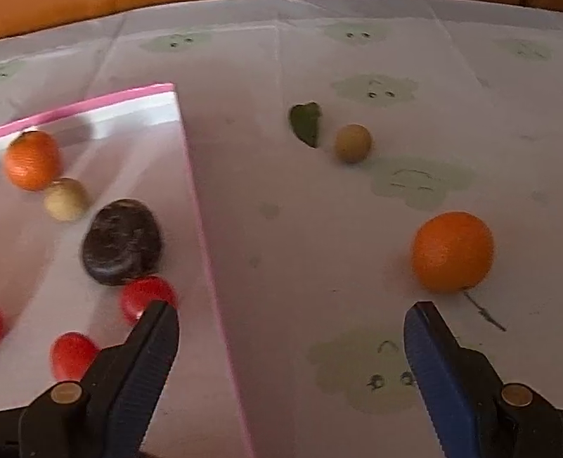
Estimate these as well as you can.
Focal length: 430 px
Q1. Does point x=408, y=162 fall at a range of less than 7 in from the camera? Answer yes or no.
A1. no

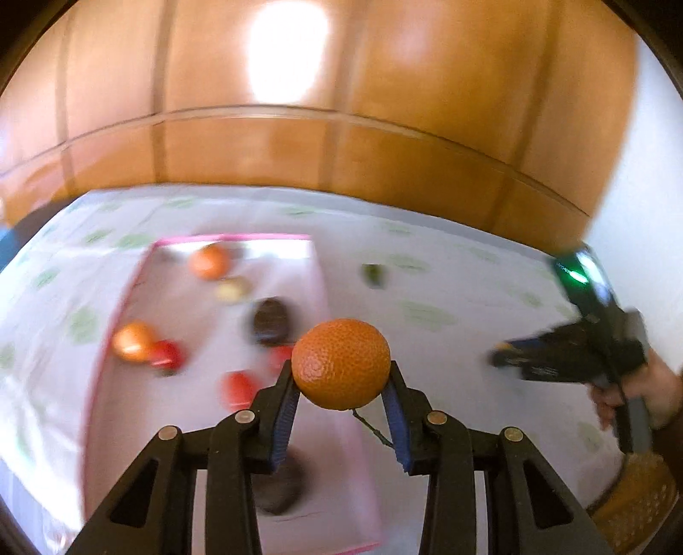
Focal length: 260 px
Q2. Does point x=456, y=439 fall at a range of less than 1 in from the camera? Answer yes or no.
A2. no

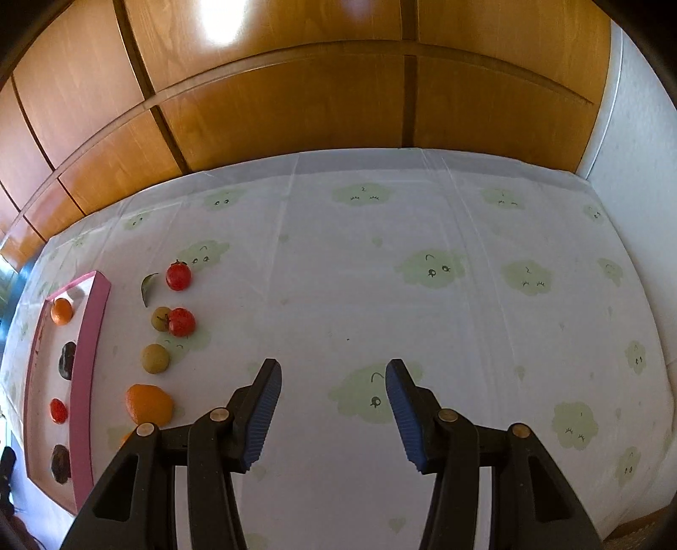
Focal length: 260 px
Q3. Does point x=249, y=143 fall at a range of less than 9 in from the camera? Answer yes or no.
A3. no

